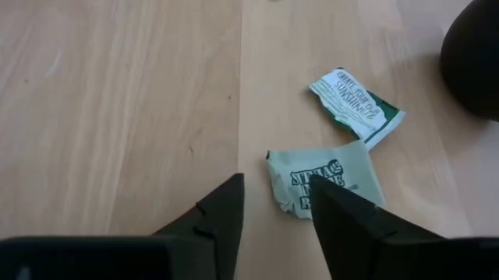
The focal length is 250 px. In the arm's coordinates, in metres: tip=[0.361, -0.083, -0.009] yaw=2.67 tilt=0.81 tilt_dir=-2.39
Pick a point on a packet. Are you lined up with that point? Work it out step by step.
Packet: pixel (361, 111)
Where the gripper would land if lowered straight down: (266, 186)
Offset right in the image ≈ 0.056 m
Offset up in the image ≈ 0.044 m
Image right, in the arm's axes = (cos(yaw), sin(yaw)) = (cos(2.67), sin(2.67)) = (-0.891, 0.454)
Image up, in the arm's axes = (-sin(yaw), cos(yaw)) = (-0.454, -0.891)
Move = offset right * image right + offset up * image up = 0.056 * (-0.891, 0.454) + 0.044 * (-0.454, -0.891) = (-0.070, -0.014) m
Goal = tip + move = (0.361, -0.083) + (-0.070, -0.014) = (0.291, -0.097) m
Length of the move = sqrt((-0.070)^2 + (-0.014)^2) = 0.071 m
Lined up (within 0.02 m)? 0.071 >= 0.02, so no
